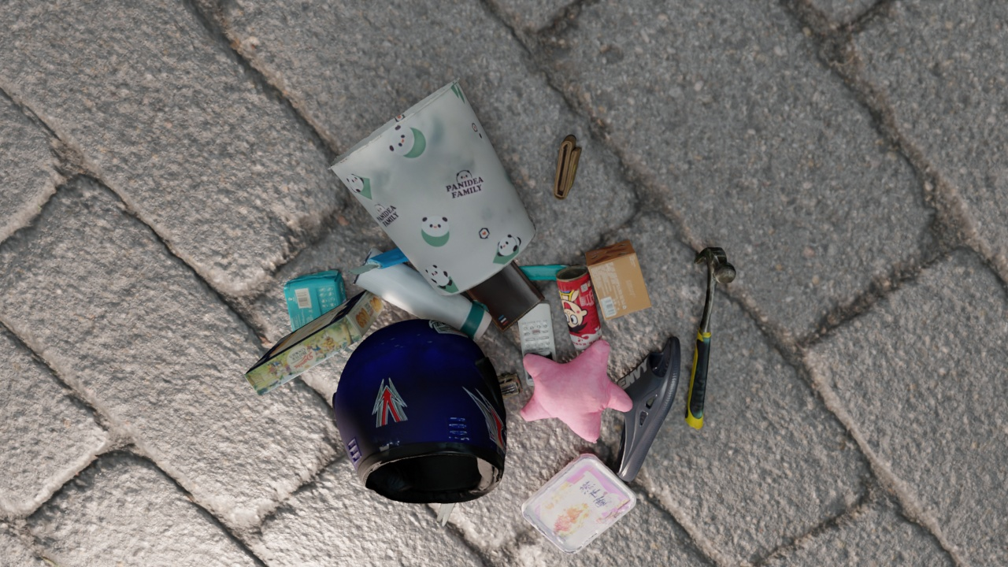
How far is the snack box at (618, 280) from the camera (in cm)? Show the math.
Edges: (606, 246), (627, 314)
Physical size across the line of sight ≈ 11.4 cm
Apparent size = sqrt((627 - 606)^2 + (314 - 246)^2) = 71 px
Focal length ≈ 720 px
Distance = focal length * physical size / apparent size = 720 * 11.4 / 71 = 115.6 cm
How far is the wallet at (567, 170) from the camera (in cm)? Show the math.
Edges: (574, 135), (558, 199)
Physical size across the line of sight ≈ 10.0 cm
Apparent size = sqrt((574 - 558)^2 + (199 - 135)^2) = 66 px
Distance = focal length * physical size / apparent size = 720 * 10.0 / 66 = 109.1 cm
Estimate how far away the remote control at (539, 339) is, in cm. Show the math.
Edges: (523, 316), (533, 385)
Physical size across the line of sight ≈ 11.9 cm
Apparent size = sqrt((533 - 523)^2 + (385 - 316)^2) = 70 px
Distance = focal length * physical size / apparent size = 720 * 11.9 / 70 = 122.4 cm
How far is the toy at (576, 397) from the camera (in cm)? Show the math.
Edges: (521, 408), (632, 407)
Physical size across the line of sight ≈ 18.3 cm
Apparent size = sqrt((632 - 521)^2 + (408 - 407)^2) = 111 px
Distance = focal length * physical size / apparent size = 720 * 18.3 / 111 = 118.7 cm
